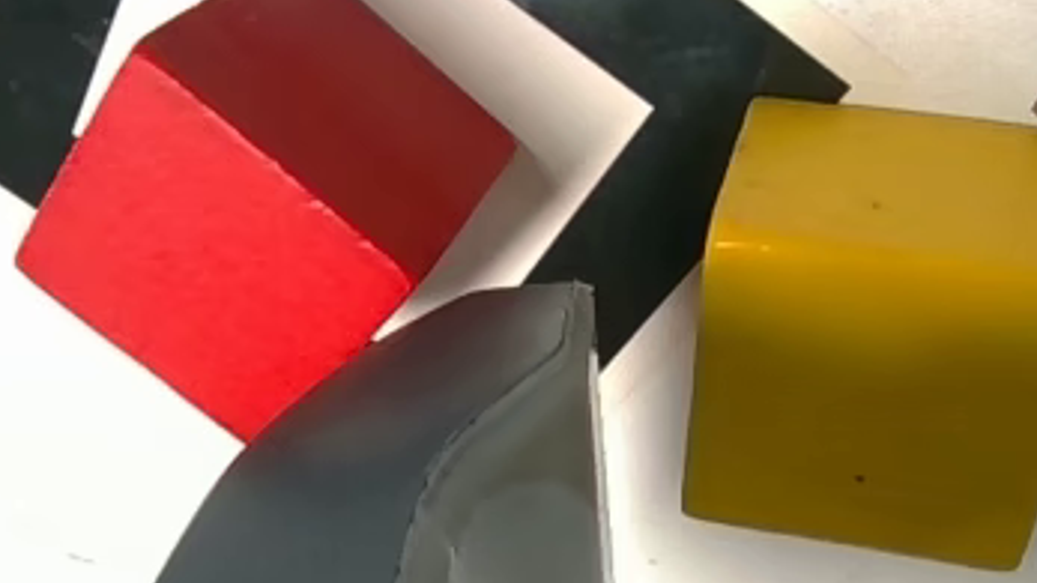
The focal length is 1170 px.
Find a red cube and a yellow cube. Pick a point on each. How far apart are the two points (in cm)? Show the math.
Red cube: at (276, 165), depth ≈ 12.8 cm
Yellow cube: at (907, 267), depth ≈ 11.7 cm
Difference across the image ≈ 6.7 cm
Depth difference = 12.8 - 11.7 = 1.1 cm
Straight-line distance = √(difference across the image² + depth difference²) = √(6.7² + 1.1²) = 6.8 cm
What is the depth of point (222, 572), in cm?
8.5
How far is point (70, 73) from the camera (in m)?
0.175
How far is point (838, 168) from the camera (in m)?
0.133
